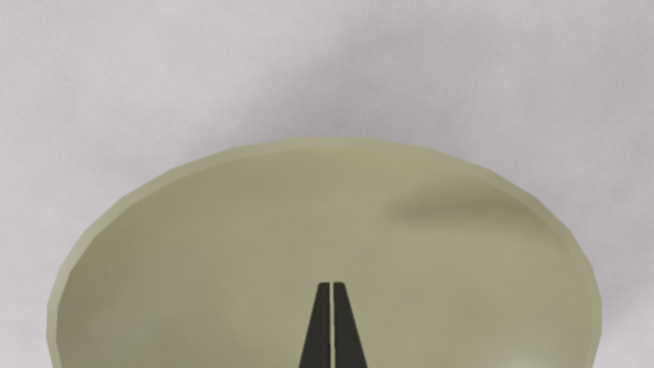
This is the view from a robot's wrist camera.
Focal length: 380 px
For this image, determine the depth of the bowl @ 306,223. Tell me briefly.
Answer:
Maybe 140 mm.
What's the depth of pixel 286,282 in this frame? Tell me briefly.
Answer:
It's roughly 154 mm from the lens.
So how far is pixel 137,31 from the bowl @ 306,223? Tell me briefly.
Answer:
About 82 mm.
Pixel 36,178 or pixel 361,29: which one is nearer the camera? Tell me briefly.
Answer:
The nearer one is pixel 361,29.
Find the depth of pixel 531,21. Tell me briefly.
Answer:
Maybe 112 mm.
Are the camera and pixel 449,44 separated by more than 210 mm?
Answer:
No.
